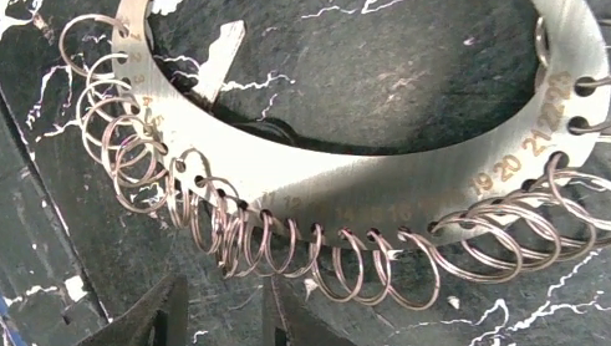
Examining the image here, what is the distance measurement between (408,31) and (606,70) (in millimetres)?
43

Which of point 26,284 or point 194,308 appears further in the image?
point 26,284

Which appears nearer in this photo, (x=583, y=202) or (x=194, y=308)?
(x=583, y=202)

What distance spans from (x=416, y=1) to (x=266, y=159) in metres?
0.056

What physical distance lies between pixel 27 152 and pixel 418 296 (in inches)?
6.18

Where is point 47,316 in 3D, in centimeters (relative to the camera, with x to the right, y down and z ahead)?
(-11.8, 6.5, 23.1)

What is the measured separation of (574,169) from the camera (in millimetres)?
130

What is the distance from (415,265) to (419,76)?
5.1cm

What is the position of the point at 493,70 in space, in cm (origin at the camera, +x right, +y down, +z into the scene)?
(4.3, -2.3, 13.2)

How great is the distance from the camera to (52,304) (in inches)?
8.94

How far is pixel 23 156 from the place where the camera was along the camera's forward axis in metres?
0.211

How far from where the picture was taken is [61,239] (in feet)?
0.700

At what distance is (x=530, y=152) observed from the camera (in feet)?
0.434

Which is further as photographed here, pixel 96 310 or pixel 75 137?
pixel 96 310

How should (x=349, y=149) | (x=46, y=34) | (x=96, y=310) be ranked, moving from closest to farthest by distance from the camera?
(x=349, y=149)
(x=46, y=34)
(x=96, y=310)

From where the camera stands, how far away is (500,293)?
0.144m

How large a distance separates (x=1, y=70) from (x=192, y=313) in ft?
0.388

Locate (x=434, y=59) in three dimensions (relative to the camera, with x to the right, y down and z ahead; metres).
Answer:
(0.031, -0.027, 0.137)

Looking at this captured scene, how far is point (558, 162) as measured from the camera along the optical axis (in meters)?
0.131

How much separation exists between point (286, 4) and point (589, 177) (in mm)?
85

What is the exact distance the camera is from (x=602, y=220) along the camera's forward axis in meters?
0.131

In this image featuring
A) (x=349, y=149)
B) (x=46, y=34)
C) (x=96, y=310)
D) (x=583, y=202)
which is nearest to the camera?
(x=583, y=202)

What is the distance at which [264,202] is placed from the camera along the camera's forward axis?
16.1cm
